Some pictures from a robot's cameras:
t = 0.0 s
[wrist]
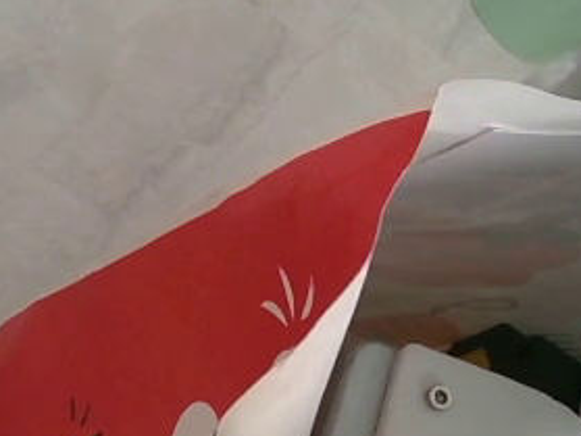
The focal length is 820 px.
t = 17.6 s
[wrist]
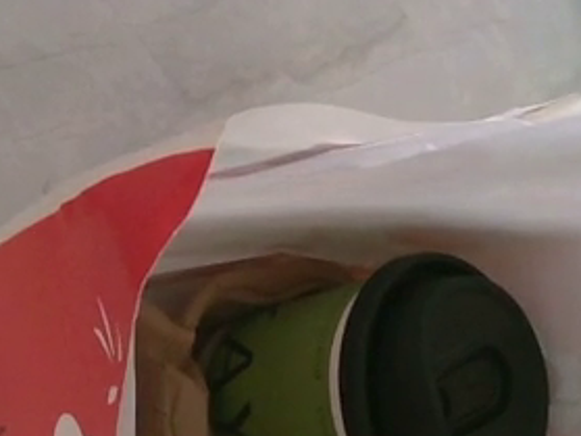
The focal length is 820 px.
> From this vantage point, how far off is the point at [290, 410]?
approximately 276 millimetres
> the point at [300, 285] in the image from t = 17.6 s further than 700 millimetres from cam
no
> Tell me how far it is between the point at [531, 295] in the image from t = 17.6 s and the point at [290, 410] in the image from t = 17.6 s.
approximately 92 millimetres
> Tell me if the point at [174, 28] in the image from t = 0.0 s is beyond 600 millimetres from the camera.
no
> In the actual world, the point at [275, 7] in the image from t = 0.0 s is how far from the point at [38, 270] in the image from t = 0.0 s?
approximately 200 millimetres
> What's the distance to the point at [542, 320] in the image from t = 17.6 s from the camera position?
approximately 289 millimetres
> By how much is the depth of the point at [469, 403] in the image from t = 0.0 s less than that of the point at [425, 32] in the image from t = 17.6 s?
303 millimetres
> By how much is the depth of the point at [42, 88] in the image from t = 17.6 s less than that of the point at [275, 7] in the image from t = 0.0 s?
101 millimetres
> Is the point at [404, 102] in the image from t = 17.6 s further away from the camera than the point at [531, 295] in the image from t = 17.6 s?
yes
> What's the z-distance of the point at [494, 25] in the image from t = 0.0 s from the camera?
approximately 539 millimetres
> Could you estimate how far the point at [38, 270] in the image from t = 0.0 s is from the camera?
approximately 332 millimetres
